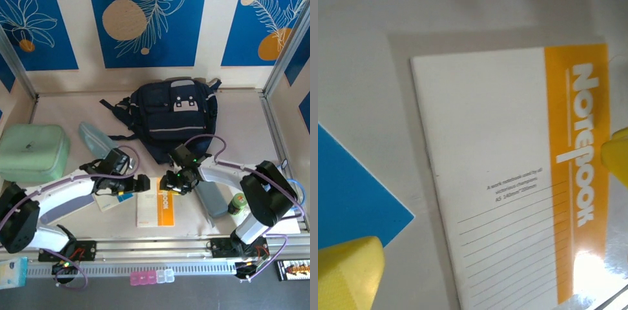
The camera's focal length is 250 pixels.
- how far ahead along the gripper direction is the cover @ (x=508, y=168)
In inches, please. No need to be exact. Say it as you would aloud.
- Three inches
